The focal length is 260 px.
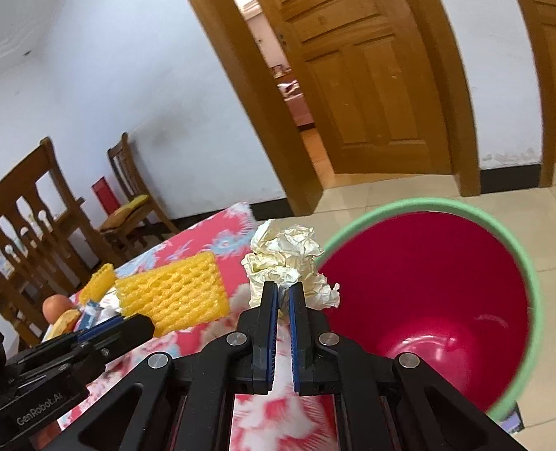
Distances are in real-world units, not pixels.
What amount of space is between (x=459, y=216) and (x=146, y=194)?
1870mm

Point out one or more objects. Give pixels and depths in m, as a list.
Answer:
- crumpled cream paper ball [287, 262]: 0.132 m
- bin [456, 284]: 0.255 m

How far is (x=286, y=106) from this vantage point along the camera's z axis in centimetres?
128.2

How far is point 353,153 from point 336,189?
0.253 metres

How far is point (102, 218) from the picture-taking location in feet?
7.634

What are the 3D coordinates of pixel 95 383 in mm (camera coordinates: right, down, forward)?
(-225, 194, 207)

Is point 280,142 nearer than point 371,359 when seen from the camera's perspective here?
No

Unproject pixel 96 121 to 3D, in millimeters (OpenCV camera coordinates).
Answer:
(-1495, -849, 1577)

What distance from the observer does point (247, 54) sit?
1028 mm

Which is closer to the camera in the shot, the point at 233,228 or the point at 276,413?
the point at 276,413

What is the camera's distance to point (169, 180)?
1.700 m

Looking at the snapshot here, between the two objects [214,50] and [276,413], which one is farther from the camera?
[214,50]

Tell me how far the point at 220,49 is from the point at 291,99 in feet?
5.142

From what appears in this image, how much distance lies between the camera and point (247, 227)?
1.200 ft

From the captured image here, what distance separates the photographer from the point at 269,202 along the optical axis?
1487mm

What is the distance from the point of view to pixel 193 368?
6.8 cm

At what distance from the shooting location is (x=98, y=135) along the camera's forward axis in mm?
1663

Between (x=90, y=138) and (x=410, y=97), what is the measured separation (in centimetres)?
244.6
